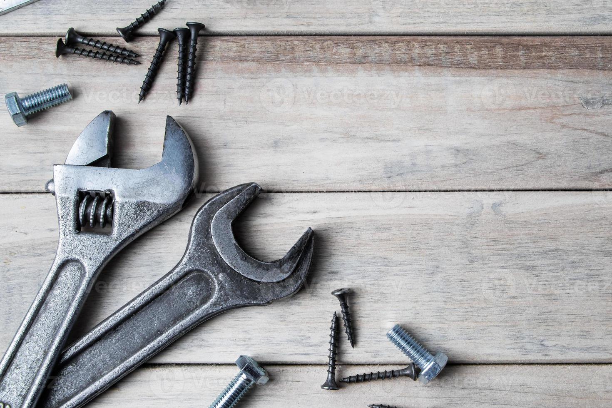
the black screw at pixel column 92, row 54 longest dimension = 4 centimetres
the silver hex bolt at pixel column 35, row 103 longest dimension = 3 centimetres
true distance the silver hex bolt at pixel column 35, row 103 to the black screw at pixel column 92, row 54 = 3 centimetres
